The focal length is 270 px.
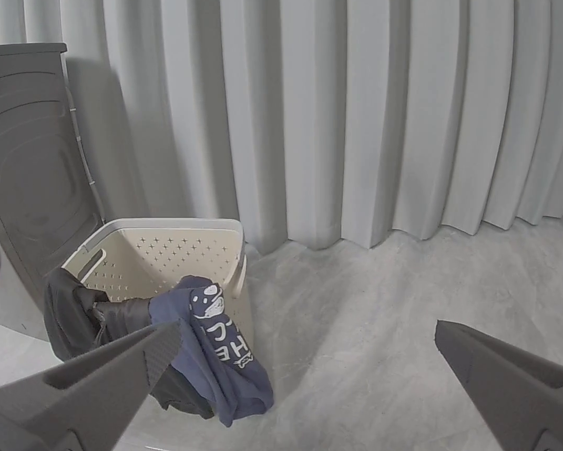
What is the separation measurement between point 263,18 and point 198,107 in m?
0.330

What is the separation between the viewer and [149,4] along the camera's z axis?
25.56 inches

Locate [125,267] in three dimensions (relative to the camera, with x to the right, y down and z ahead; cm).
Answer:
(-41.1, 11.8, 68.2)

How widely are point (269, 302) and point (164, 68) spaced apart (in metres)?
0.838

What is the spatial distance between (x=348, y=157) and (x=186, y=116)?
1.834 feet

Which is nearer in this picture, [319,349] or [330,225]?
[319,349]

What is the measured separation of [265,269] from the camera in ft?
3.297

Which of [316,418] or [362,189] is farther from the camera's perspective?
[362,189]

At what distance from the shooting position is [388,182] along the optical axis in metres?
0.923

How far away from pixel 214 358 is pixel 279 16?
88.7cm

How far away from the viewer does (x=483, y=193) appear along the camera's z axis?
903mm

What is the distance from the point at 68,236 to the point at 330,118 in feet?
2.897

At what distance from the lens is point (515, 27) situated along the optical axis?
0.602 meters

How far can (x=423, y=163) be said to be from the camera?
0.889 m

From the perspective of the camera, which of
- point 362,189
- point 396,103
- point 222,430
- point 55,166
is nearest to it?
point 222,430

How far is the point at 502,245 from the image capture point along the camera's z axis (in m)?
0.955

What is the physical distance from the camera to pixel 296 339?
29.10 inches

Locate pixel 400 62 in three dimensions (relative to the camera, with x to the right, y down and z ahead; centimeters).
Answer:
(37.3, -50.5, 71.8)

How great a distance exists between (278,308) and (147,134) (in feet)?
2.311

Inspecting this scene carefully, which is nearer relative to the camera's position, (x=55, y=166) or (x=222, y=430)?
(x=222, y=430)

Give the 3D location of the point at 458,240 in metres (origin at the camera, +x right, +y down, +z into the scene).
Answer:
(0.741, 0.081, 1.030)

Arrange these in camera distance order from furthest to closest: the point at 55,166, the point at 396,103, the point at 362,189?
the point at 362,189 > the point at 396,103 > the point at 55,166

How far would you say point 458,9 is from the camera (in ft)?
1.868
